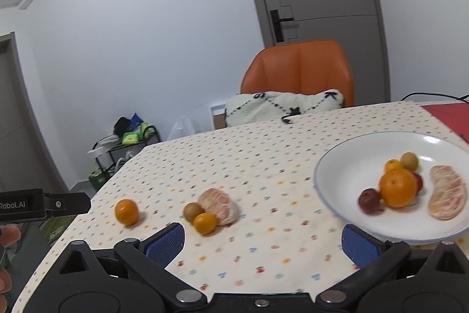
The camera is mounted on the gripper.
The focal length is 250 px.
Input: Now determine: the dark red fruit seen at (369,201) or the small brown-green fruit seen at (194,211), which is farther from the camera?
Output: The small brown-green fruit.
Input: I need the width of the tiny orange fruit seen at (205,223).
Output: Approx. 2.8 cm.
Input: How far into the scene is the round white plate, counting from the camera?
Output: Approx. 29.5 cm.
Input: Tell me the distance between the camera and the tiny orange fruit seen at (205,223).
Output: Approx. 26.6 cm.
